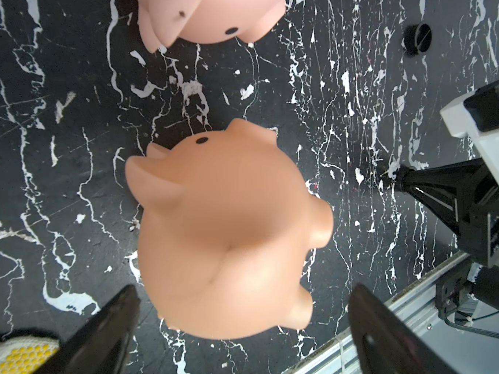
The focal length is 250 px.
Left/right offset of the tan-pink bank located at (235, 221) with respect to the end effector? [millimeters] Number only. Positive means left.
5
How much approach distance remains between the fingertips and the tan-pink bank located at (235, 221)? [millimeters] Number only.
26
Compute the up-down displacement of the tan-pink bank located at (235, 221) from the gripper's pointing axis in the gripper frame. [millimeters] Number only. Count up as positive.
14
